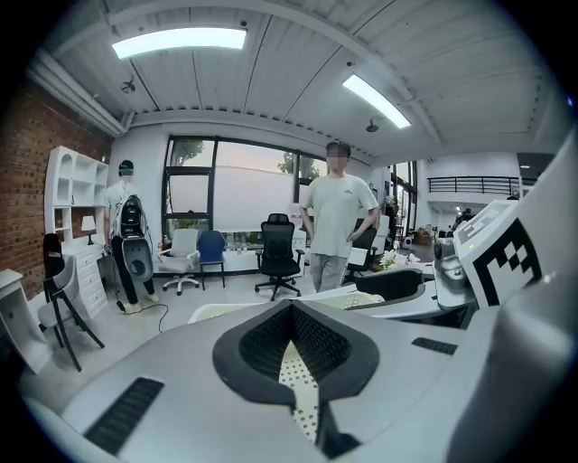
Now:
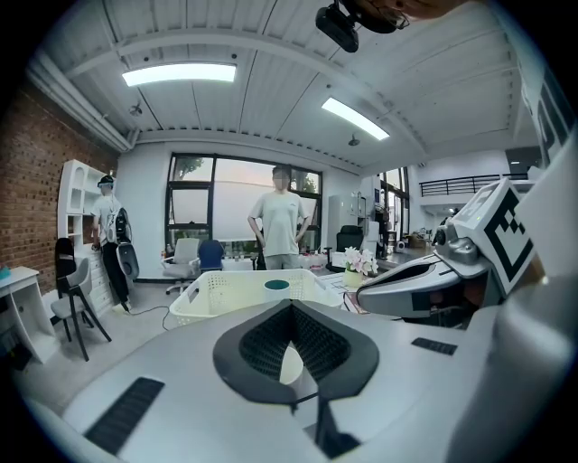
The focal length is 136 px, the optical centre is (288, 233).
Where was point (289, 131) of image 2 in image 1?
[300, 113]
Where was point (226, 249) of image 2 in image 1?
[227, 240]
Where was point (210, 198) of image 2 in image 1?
[211, 185]
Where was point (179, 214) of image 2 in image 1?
[177, 202]
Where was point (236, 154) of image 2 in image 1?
[240, 136]
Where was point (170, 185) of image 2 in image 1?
[167, 171]
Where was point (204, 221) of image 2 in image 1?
[204, 209]
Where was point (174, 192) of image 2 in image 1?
[172, 178]
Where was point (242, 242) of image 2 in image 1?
[245, 233]
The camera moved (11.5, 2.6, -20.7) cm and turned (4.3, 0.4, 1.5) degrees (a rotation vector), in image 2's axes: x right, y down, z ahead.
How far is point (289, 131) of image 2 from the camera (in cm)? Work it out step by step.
Match in image 1: (300, 113)
Lens distortion: too large to triangulate
Depth by eye ≈ 222.8 cm
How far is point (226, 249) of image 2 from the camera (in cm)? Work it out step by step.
Match in image 1: (227, 240)
Lens distortion: small
Without the rotation = (227, 240) rotated by (-4.3, -0.4, -1.5) degrees = (226, 252)
Disparity in y = 252 − 249 = 3 px, too small to triangulate
Depth by eye ≈ 267.7 cm
